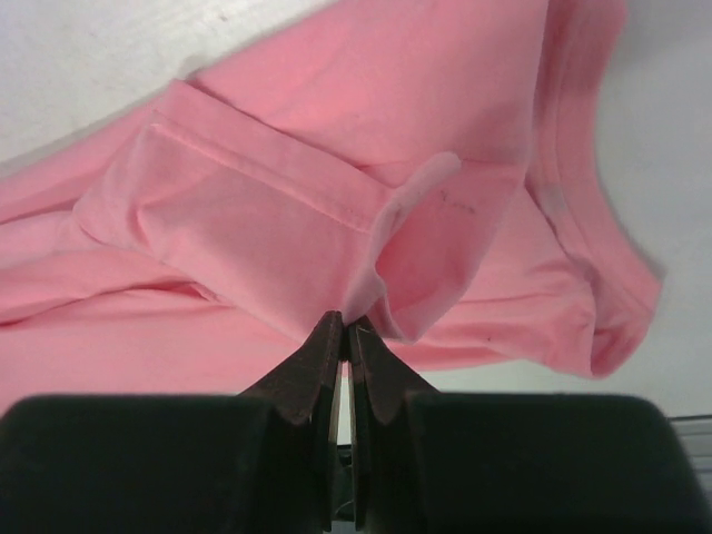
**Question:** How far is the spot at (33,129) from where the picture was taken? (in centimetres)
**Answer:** About 22.9 centimetres

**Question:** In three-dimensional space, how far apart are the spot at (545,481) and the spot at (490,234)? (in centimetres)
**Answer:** About 18.1 centimetres

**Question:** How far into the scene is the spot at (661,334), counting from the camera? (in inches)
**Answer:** About 9.9 inches

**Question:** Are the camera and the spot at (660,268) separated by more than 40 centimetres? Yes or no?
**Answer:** No

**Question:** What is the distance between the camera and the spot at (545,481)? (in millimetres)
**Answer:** About 29 millimetres

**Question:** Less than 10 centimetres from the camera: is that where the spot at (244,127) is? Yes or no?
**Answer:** No

